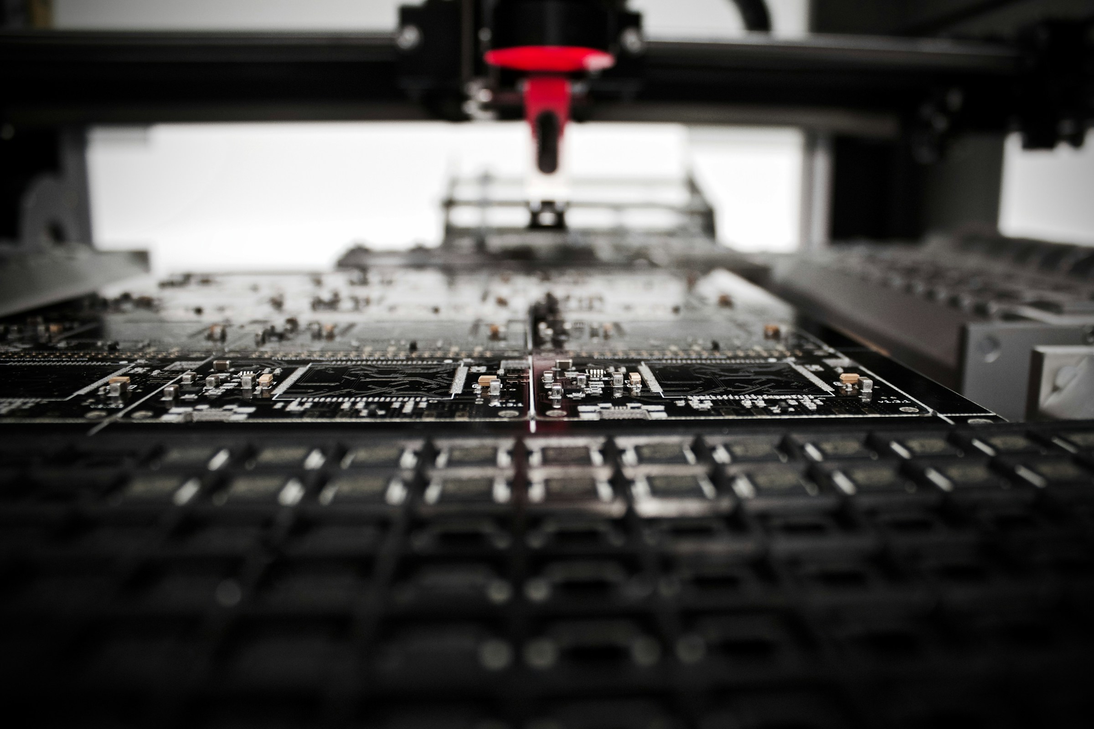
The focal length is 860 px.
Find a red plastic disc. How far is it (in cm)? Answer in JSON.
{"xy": [550, 59], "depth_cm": 19.8}
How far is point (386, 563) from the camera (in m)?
0.111
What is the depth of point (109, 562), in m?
0.113
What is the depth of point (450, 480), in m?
0.132
